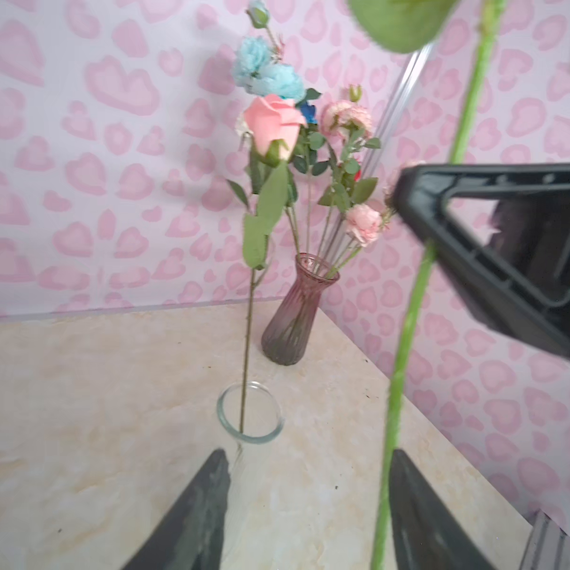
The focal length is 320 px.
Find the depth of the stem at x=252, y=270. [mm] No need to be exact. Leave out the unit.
300

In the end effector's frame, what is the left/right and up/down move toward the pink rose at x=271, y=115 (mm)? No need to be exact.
left: 27 and up: 86

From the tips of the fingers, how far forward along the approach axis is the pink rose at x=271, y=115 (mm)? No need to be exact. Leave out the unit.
268

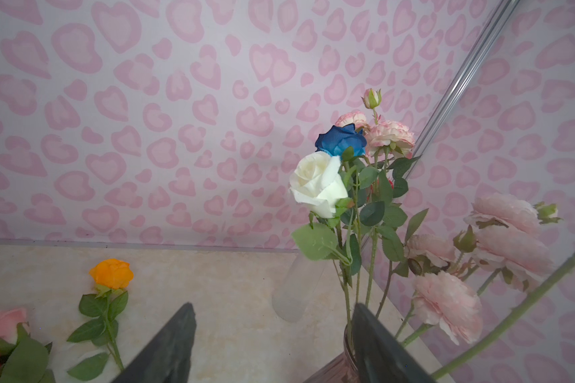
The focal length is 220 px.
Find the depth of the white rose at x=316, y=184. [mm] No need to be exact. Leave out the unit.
189

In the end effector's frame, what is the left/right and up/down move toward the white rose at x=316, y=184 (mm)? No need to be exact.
right: 40 and up: 5

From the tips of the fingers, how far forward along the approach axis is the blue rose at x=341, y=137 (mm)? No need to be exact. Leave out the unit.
241

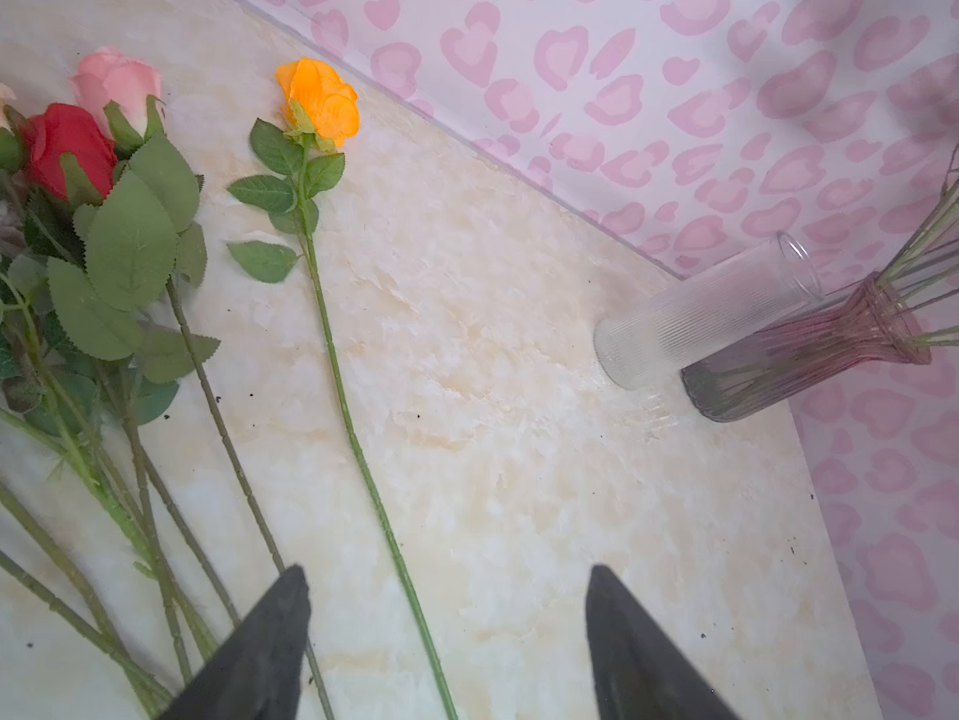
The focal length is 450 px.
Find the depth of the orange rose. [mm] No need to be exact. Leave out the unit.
382

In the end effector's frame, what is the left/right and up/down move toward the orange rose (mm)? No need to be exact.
left: 99 and up: 78

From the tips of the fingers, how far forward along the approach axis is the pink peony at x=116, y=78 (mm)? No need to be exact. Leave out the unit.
264

